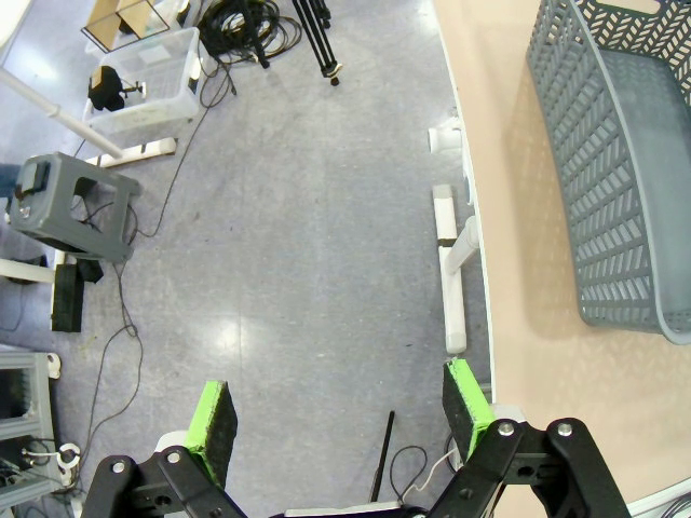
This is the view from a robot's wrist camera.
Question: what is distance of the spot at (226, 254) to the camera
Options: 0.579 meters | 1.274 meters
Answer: 1.274 meters

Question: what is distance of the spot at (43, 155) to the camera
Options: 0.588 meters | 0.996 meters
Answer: 0.996 meters

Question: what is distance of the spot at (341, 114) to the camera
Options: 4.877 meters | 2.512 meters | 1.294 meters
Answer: 1.294 meters

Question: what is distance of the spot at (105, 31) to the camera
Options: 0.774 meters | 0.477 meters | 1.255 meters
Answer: 1.255 meters

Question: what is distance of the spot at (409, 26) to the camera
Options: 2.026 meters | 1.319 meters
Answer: 1.319 meters

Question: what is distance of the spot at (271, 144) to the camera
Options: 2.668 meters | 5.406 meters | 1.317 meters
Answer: 1.317 meters

